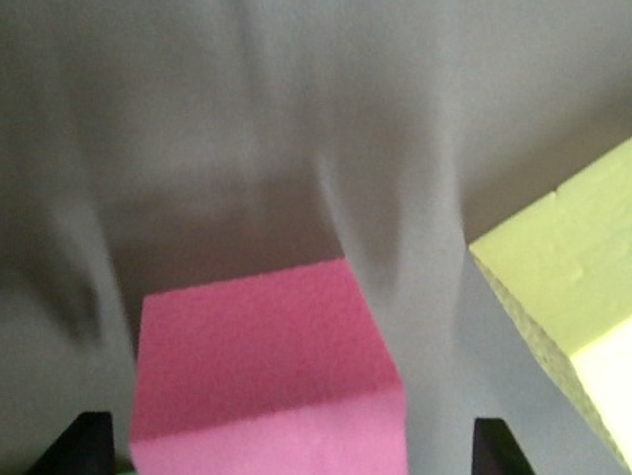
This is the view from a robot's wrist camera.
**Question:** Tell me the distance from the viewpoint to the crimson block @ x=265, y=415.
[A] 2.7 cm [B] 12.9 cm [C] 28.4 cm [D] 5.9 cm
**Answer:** B

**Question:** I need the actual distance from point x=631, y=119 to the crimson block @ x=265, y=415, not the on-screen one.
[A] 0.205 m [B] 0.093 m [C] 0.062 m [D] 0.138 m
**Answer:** D

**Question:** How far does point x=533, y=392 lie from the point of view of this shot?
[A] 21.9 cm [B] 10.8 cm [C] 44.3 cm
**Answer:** A

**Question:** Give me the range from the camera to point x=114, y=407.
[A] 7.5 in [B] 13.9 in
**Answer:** A

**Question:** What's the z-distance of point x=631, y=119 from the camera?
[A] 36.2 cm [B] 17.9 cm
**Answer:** B

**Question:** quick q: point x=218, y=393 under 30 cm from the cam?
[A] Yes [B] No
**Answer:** A

